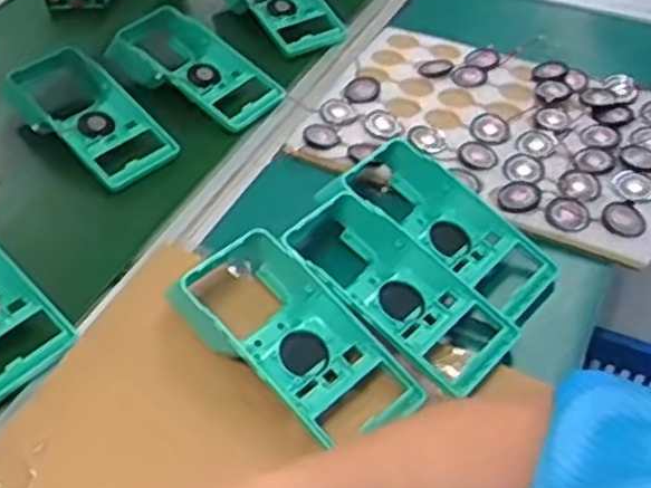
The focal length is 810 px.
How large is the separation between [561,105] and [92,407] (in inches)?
20.94

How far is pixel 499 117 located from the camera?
80.5 centimetres

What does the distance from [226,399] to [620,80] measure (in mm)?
536

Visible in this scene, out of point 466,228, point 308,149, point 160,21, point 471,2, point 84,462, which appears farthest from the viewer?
point 471,2

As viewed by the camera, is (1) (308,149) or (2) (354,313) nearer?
(2) (354,313)

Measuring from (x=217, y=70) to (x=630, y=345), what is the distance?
63.5 cm

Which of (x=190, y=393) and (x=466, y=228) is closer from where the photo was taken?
(x=190, y=393)

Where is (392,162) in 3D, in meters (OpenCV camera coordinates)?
(0.059, -0.072, 0.718)

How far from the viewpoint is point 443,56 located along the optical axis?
0.881m

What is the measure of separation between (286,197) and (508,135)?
0.736 ft

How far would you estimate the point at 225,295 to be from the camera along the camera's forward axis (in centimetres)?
65.2

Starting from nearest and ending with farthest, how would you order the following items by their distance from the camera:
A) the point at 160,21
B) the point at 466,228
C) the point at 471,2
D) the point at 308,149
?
the point at 466,228 → the point at 308,149 → the point at 160,21 → the point at 471,2

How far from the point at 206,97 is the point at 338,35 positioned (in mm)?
197

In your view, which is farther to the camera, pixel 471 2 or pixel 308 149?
pixel 471 2

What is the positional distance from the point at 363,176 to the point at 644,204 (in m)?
0.241

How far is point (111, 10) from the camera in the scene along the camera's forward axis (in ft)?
3.409

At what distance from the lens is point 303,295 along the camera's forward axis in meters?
0.596

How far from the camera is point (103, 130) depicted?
77.1 centimetres

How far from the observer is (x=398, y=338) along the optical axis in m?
0.578

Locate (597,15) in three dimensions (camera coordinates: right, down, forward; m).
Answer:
(0.335, -0.282, 1.014)

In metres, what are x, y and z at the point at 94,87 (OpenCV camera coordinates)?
(-0.237, -0.160, 0.820)

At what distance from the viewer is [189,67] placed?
0.858 meters

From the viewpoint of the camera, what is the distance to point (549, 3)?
103.0cm
